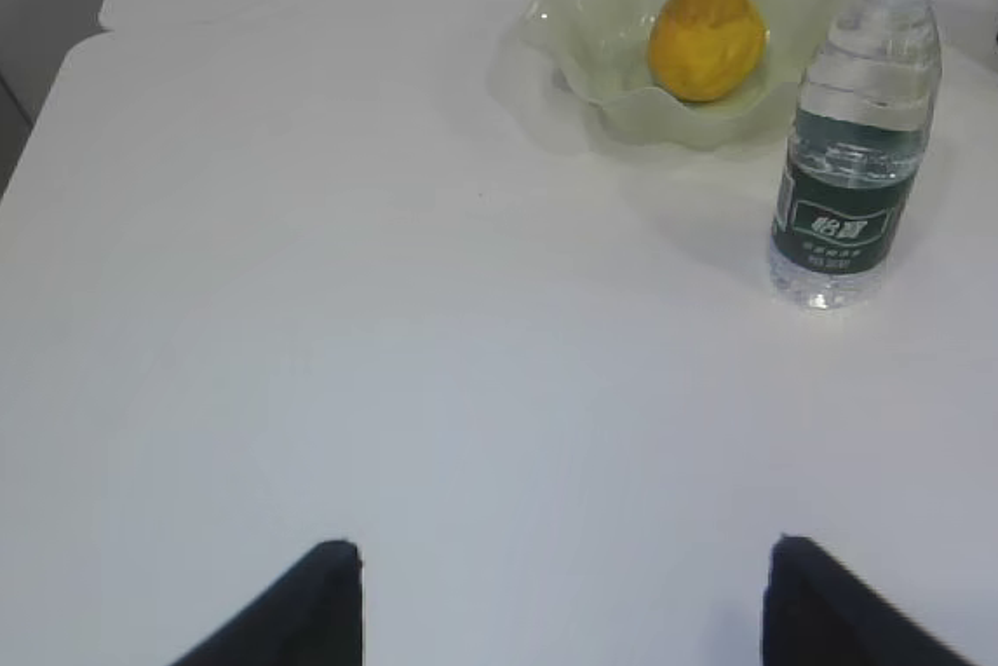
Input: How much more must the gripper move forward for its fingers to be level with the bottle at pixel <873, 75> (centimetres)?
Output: Still 27.7 centimetres.
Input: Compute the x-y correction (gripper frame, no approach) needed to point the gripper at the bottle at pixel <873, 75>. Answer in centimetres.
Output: To line the gripper up with the bottle at pixel <873, 75> in its own frame, it should move 13.0 centimetres to the right and 6.0 centimetres up.
